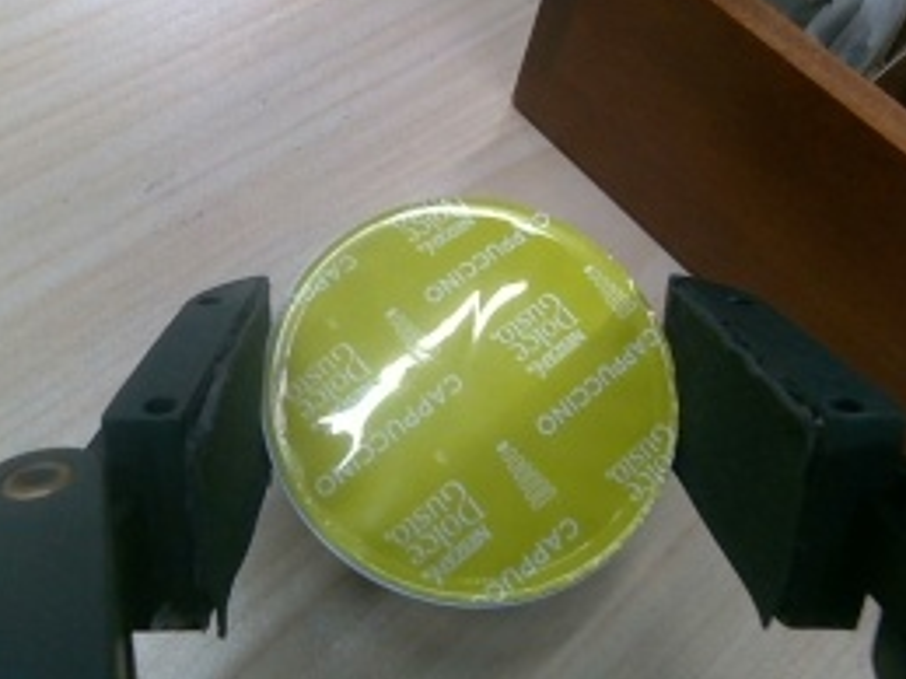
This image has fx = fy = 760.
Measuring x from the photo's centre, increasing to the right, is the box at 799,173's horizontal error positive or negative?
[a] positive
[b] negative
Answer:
a
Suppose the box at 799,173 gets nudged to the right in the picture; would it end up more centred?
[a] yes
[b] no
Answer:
b
